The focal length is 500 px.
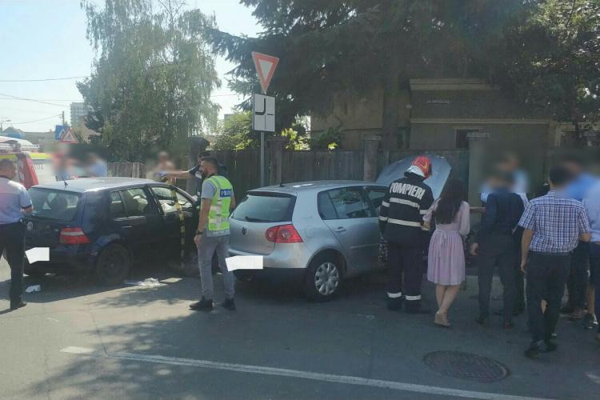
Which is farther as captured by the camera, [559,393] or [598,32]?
[598,32]

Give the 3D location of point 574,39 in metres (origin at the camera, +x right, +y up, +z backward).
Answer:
(5.73, 3.35, -10.44)

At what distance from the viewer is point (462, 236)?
5766mm

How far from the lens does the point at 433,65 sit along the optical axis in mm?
11570

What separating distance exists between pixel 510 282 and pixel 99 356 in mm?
4324

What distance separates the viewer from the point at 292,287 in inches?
268

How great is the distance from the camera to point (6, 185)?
6066mm

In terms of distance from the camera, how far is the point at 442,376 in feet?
14.1

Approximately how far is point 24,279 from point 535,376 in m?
7.07

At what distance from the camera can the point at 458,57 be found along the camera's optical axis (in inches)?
430

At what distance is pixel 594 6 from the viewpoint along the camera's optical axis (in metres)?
10.7

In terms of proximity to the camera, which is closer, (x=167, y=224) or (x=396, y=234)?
(x=396, y=234)

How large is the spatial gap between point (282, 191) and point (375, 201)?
151cm

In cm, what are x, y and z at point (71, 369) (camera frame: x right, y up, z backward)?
(-200, -148, -437)

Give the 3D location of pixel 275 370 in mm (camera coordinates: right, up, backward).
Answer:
(-213, -1484, -4367)

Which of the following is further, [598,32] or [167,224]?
[598,32]

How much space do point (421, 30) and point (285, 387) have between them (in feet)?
23.6

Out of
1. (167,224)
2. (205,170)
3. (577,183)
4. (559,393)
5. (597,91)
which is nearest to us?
(559,393)

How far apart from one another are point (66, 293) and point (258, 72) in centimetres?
441

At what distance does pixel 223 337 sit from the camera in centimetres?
522

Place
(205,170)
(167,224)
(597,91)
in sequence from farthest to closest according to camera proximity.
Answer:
(597,91) → (167,224) → (205,170)

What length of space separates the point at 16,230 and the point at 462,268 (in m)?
5.36

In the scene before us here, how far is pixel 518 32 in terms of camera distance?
410 inches
